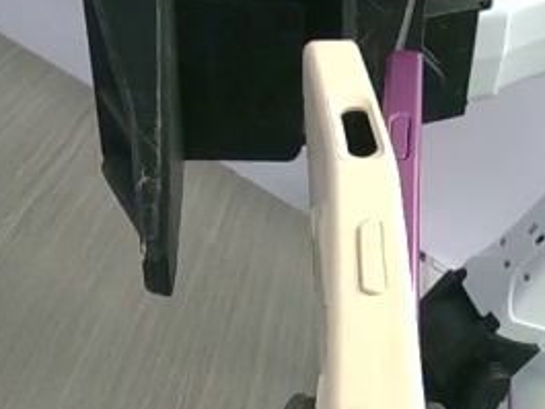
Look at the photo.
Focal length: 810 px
Quick one: depth of the spot at pixel column 482, row 377 (millimetres)? Use a full sentence. The spot at pixel column 482, row 377 appears at a camera distance of 544 mm.
How far into the scene is the spot at pixel column 237, row 276, counting from the camera (millimetres)? Use a full sentence. The spot at pixel column 237, row 276 is at a depth of 696 mm.
What's the range from the camera to the spot at pixel column 87, row 227 (millimetres)? Use a full sentence. The camera is separated from the spot at pixel column 87, row 227 by 647 mm.
how far away is the spot at pixel column 422, row 309 from the camera in this shot
Use millimetres. Use a full sentence. Relative to the camera, the spot at pixel column 422, row 309 sits at a depth of 584 mm.
depth of the spot at pixel column 527, row 50
Use millimetres. Use a full sentence. In camera coordinates, the spot at pixel column 527, row 50 has a depth of 372 mm.
What's the range from the camera to the spot at pixel column 227, row 186 (millimetres)? Use a full sentence. In camera coordinates, the spot at pixel column 227, row 186 has a depth of 808 mm.
Along the viewing direction, how far away is the spot at pixel column 163, row 327 (millimetres)? Use a full sentence. Measured from the camera, the spot at pixel column 163, row 327 is 597 mm away.
